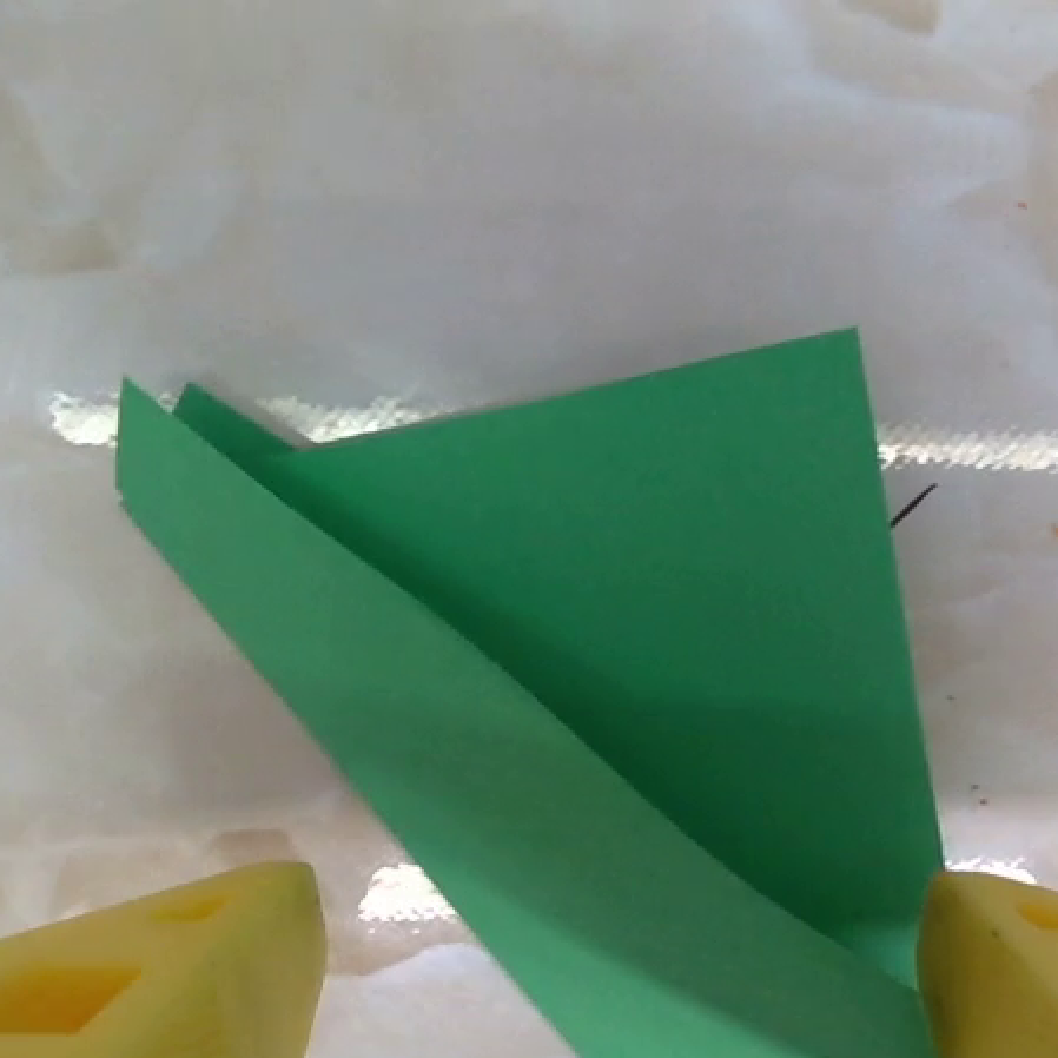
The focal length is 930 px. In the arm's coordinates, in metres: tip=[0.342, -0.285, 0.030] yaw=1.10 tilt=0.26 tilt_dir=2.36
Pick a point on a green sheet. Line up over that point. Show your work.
Green sheet: pixel (675, 818)
Where the gripper would land: (623, 904)
Gap right in the image ≈ 0.007 m
Gap up in the image ≈ 0.005 m
Image right, in the arm's axes = (cos(yaw), sin(yaw)) = (cos(1.10), sin(1.10)) = (0.454, 0.891)
Image up, in the arm's axes = (-sin(yaw), cos(yaw)) = (-0.891, 0.454)
Move = gap right · image right + gap up · image up = 0.007 · (0.454, 0.891) + 0.005 · (-0.891, 0.454) = (-0.001, 0.009) m
Goal = tip + move = (0.342, -0.285) + (-0.001, 0.009) = (0.341, -0.276) m
Distance to move = √((-0.001)² + 0.009²) = 0.009 m
Lined up before moving (within 0.02 m)? 0.009 < 0.02, so yes
